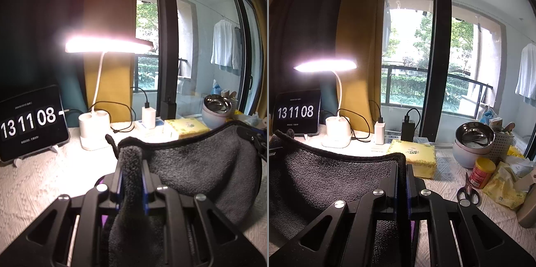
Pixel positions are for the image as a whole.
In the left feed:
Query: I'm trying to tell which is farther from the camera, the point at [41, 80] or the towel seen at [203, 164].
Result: the point at [41, 80]
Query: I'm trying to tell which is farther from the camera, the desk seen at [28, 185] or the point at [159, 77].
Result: the point at [159, 77]
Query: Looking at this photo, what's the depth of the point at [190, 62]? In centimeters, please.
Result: 187.5 cm
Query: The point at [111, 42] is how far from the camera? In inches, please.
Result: 6.5 in
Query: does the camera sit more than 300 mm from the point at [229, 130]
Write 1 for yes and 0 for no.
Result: 0
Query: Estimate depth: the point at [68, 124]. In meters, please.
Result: 0.389 m
